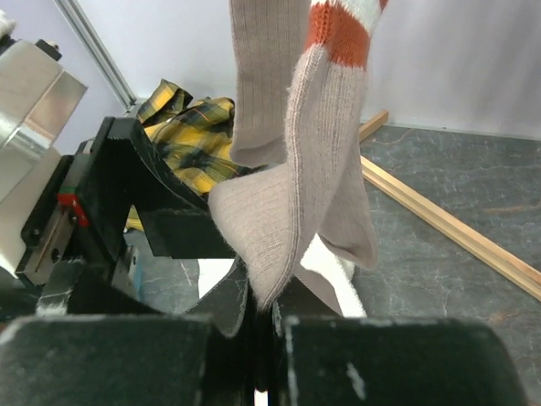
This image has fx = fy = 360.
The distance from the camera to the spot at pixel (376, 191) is 24.1 in.
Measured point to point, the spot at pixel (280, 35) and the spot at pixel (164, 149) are 21.7 in apart.
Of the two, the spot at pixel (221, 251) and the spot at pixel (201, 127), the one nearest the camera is the spot at pixel (221, 251).
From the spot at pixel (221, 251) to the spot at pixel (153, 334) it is 8.3 in.
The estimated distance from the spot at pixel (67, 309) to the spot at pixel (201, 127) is 23.3 in.
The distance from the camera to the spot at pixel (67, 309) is 4.4 in.
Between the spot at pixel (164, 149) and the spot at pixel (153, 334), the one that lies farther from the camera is the spot at pixel (164, 149).
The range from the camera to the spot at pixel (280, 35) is 6.4 in.
